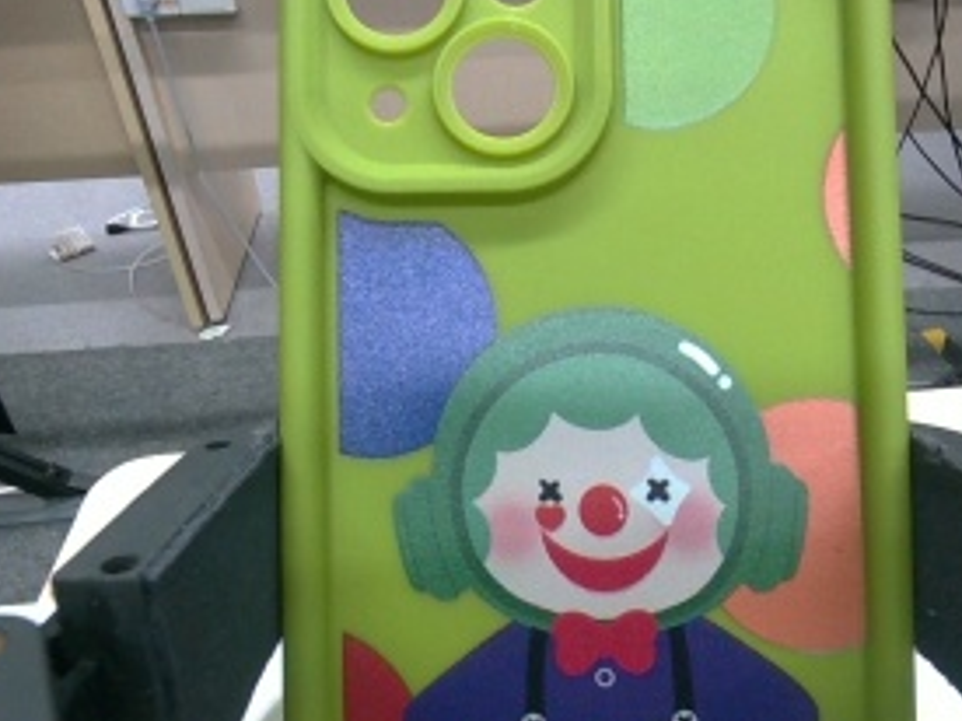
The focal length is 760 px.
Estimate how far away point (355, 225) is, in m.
0.083
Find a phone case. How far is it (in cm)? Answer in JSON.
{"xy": [592, 404], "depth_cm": 8.1}
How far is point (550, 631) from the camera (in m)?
0.082
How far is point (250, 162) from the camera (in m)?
1.471
